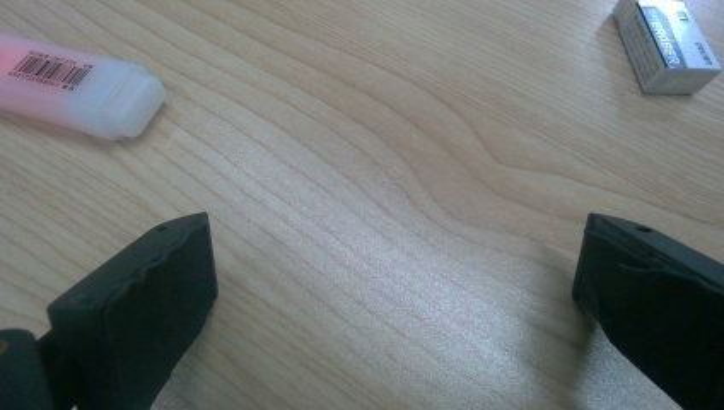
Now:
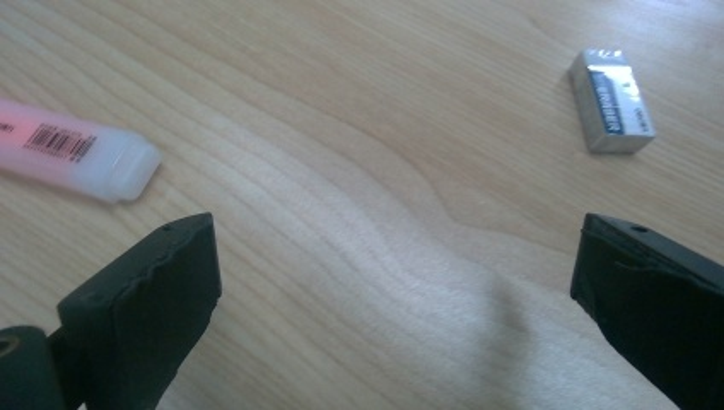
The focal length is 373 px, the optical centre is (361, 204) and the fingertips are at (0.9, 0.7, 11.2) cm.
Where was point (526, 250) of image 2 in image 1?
[581, 192]
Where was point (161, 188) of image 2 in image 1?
[165, 128]
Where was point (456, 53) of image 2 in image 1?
out of view
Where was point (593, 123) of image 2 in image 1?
[647, 61]
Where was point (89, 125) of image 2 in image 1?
[85, 55]
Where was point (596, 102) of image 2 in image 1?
[651, 37]
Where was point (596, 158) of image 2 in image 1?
[650, 99]
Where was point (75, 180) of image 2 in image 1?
[67, 112]
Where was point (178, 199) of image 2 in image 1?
[185, 139]
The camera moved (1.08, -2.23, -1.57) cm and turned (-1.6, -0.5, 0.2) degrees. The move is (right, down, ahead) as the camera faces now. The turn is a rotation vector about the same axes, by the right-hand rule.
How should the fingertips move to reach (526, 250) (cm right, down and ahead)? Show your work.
Match in image 1: (581, 192)
Lens distortion: small
With the camera's turn undone = (581, 192) rotated by (1.6, 0.5, -0.2) degrees = (586, 181)
Parallax in y = 181 - 250 = -69 px
Pixels from centre = 181 - 204 = -23 px
Depth = (focal length · move down - pixels from centre · move ahead) / parallax = (373 · (-2.23) - (-23) · (-1.57)) / (-69) = (-831.79 - 36.11) / (-69) = -867.9 / (-69) = 12.6 cm
Right of the camera = (x - centre x) · depth / focal length = (526 - 361) · 12.6 / 373 = 5.6 cm
Down from the camera = (y - centre y) · depth / focal length = (250 - 204) · 12.6 / 373 = 1.6 cm
Offset = (right, down, depth) - fingertips = (5.6, 1.6, 12.6) - (0.9, 0.7, 11.2) = (4.7, 0.9, 1.4) cm
Between the fingers? maybe
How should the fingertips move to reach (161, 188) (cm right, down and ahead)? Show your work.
Match in image 1: (165, 128)
Lens distortion: small
With the camera's turn undone = (165, 128) rotated by (1.6, 0.5, -0.2) degrees = (168, 118)
Parallax in y = 118 - 188 = -70 px
Pixels from centre = 118 - 204 = -86 px
Depth = (focal length · move down - pixels from centre · move ahead) / parallax = (373 · (-2.23) - (-86) · (-1.57)) / (-70) = (-831.79 - 135.02) / (-70) = -966.81 / (-70) = 13.8 cm
Right of the camera = (x - centre x) · depth / focal length = (161 - 361) · 13.8 / 373 = -7.4 cm
Down from the camera = (y - centre y) · depth / focal length = (188 - 204) · 13.8 / 373 = -0.6 cm
Offset = (right, down, depth) - fingertips = (-7.4, -0.6, 13.8) - (0.9, 0.7, 11.2) = (-8.3, -1.3, 2.6) cm
Between the fingers? no
